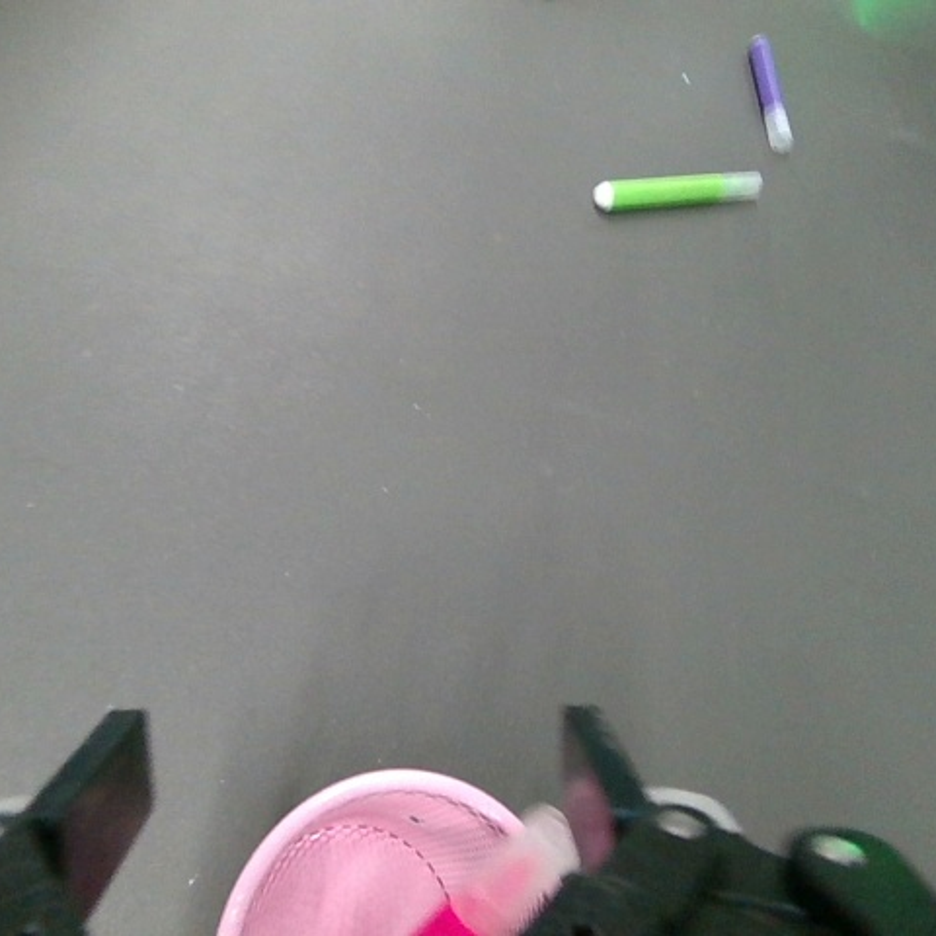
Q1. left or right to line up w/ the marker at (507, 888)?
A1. Looks like right.

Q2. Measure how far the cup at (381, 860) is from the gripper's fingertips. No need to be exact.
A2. The fingertips are 13cm from the cup at (381, 860).

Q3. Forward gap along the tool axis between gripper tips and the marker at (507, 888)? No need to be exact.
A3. Roughly 3cm.

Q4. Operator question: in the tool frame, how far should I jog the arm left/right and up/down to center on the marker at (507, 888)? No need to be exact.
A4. You'd move 4cm to the right and 5cm down.

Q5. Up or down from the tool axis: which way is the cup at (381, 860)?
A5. Shift down.

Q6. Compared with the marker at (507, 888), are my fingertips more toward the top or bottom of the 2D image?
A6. The fingertips are closer to the top edge than the marker at (507, 888).

